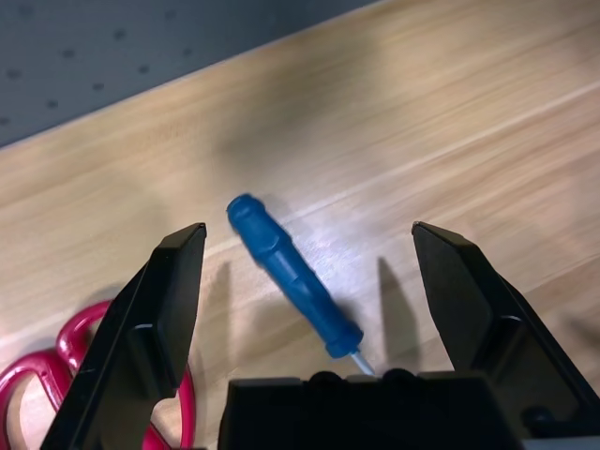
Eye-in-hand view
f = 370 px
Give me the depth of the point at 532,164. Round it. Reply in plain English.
The camera's distance to the point at 532,164 comes out to 7 inches.

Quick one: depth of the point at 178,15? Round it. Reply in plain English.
The z-distance from the camera to the point at 178,15 is 7 inches.

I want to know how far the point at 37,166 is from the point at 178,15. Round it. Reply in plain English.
From the point at 37,166 to the point at 178,15 it is 4 inches.

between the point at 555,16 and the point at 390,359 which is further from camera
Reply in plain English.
Measured from the camera, the farther of the point at 555,16 and the point at 390,359 is the point at 555,16.

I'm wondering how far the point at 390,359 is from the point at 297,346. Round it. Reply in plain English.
The point at 297,346 and the point at 390,359 are 2 inches apart.

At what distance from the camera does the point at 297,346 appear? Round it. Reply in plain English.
Relative to the camera, the point at 297,346 sits at a depth of 7 inches.

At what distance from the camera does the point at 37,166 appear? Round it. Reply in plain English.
Along the camera's viewing axis, the point at 37,166 is 8 inches out.

